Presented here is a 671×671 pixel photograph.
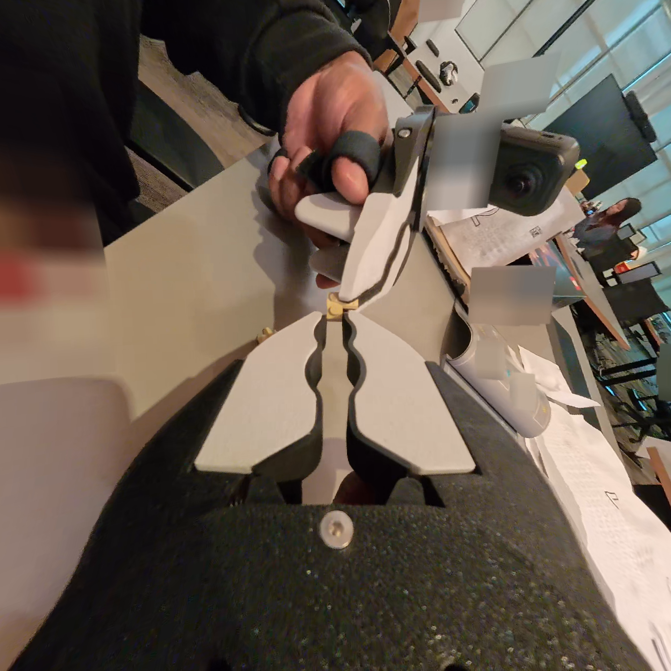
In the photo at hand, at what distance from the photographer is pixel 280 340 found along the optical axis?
105 mm

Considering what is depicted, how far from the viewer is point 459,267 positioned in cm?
42.4

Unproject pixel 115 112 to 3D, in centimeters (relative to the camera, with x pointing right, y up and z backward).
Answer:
(-14.8, 15.0, -18.9)

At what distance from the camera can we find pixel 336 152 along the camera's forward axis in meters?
0.147

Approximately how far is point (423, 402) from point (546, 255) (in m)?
0.531

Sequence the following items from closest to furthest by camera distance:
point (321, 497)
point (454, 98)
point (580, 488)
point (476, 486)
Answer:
point (476, 486) < point (321, 497) < point (580, 488) < point (454, 98)

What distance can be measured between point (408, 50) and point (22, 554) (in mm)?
2836

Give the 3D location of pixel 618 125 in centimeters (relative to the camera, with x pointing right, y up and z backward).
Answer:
(388.1, 288.3, -386.7)

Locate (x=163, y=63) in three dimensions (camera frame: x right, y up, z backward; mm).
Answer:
(-902, 1425, -1472)

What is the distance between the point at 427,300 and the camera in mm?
333

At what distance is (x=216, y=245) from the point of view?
0.192 m

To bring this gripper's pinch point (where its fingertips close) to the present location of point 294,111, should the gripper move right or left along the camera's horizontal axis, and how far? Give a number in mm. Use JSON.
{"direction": "left", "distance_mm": 28}

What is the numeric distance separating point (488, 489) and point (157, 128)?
44.5 centimetres

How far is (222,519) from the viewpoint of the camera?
0.051 m

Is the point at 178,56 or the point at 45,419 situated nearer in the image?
the point at 45,419

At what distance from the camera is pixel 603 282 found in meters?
3.949

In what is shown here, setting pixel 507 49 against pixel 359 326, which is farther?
pixel 507 49

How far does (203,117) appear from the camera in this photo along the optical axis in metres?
1.489

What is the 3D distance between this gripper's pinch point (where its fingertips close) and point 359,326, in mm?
33

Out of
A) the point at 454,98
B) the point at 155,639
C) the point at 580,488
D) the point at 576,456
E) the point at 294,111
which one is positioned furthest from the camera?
the point at 454,98

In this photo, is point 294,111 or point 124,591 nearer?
point 124,591

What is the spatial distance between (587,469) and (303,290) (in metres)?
0.378

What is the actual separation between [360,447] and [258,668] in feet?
0.134

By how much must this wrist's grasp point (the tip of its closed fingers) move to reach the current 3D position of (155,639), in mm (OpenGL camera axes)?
(-24, -51, 106)

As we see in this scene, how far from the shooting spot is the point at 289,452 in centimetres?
6.7

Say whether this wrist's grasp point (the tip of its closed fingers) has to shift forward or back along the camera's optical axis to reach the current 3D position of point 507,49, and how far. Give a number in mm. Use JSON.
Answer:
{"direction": "forward", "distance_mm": 4292}

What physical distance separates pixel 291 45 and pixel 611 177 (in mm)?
6039
